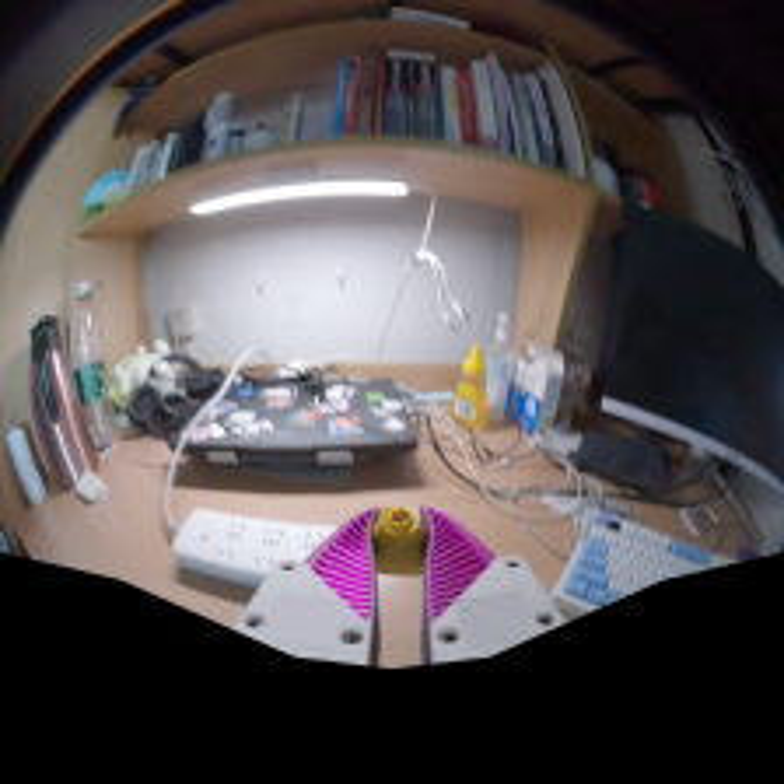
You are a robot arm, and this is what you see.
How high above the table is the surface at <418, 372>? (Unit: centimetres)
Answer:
6.0 cm.
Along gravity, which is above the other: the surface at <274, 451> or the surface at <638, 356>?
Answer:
The surface at <638, 356>.
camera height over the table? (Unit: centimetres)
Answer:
25.8 cm.
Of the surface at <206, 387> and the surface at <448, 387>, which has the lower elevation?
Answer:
The surface at <448, 387>.
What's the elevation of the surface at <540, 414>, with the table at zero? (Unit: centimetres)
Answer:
4.6 cm.
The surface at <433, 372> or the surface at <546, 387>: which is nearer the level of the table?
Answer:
The surface at <433, 372>.
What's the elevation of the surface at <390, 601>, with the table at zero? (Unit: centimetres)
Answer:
0.0 cm.
